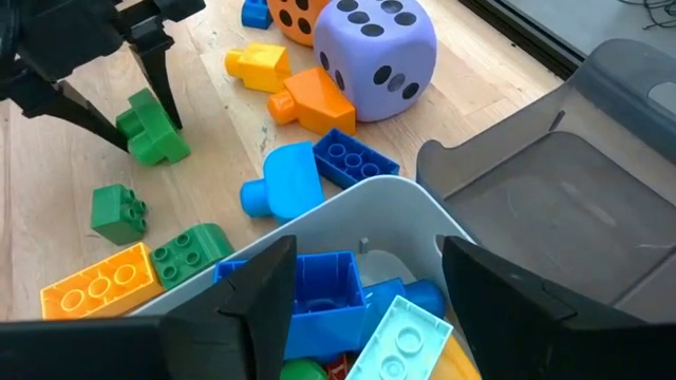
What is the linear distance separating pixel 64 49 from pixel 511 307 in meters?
0.26

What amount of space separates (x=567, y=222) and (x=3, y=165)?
457 millimetres

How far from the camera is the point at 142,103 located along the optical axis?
0.28 meters

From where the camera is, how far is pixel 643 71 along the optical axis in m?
0.23

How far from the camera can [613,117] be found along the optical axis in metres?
0.26

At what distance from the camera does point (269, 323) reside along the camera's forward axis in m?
0.08

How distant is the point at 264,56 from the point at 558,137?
0.26m

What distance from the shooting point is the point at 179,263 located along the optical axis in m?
0.22

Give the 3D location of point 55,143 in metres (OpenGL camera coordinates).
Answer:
(-0.254, 0.044, -0.303)

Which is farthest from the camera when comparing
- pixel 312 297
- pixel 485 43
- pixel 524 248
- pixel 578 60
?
pixel 485 43

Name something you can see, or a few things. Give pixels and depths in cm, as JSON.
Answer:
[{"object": "small green block", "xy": [116, 209], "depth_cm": 23.2}, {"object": "orange block", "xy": [312, 103], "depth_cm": 27.7}, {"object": "lavender die", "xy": [376, 53], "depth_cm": 24.5}]

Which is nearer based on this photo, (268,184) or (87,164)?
(268,184)

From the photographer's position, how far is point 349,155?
25.7cm

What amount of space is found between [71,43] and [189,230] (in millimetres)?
130

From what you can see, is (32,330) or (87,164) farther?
(87,164)

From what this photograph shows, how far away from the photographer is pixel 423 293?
190mm

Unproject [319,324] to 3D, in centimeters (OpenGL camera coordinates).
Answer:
(-0.9, -5.8, -14.8)

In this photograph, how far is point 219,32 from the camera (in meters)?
0.38
